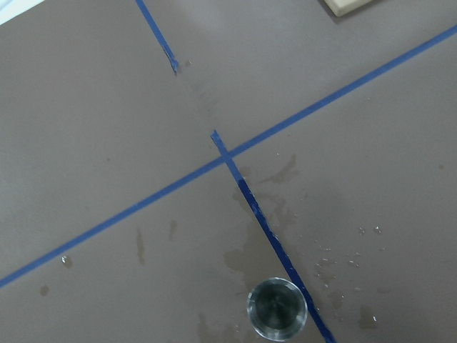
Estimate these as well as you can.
Measured from the camera, the point at (234, 290) is 38.6 cm away.
Measured from the camera, the point at (283, 47) is 46.3 cm away.
Measured from the camera, the point at (150, 146) is 45.2 cm away.
Measured from the camera, the point at (137, 83) is 48.3 cm away.
Measured from the camera, the point at (301, 307) is 27.2 cm away.
Measured from the camera, the point at (38, 297) is 41.9 cm away.
